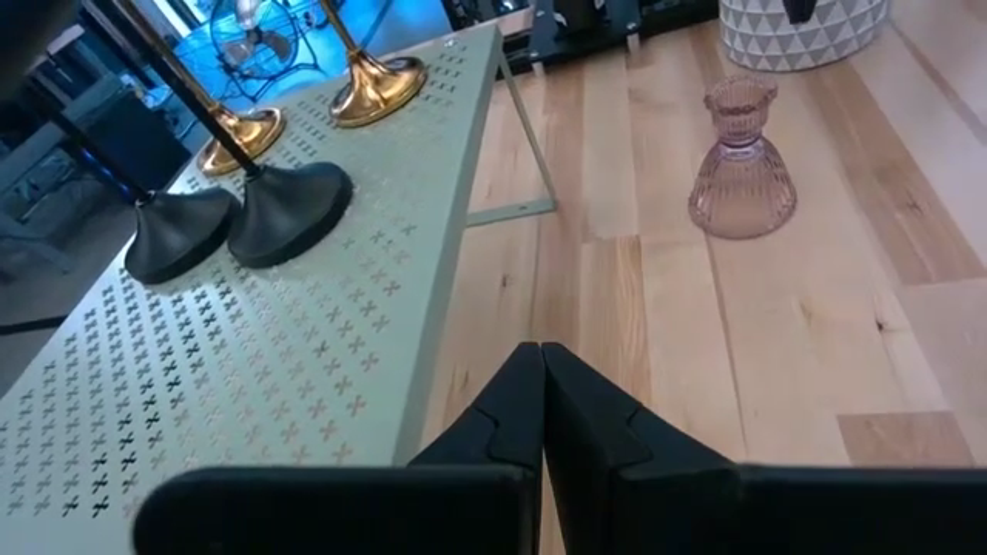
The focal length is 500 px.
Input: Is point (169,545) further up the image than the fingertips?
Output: no
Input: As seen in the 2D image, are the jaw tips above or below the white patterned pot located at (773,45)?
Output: below
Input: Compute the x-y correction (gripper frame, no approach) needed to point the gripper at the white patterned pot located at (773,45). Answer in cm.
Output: right: 22.1, up: 10.2
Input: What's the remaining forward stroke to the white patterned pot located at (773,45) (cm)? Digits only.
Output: 36.4
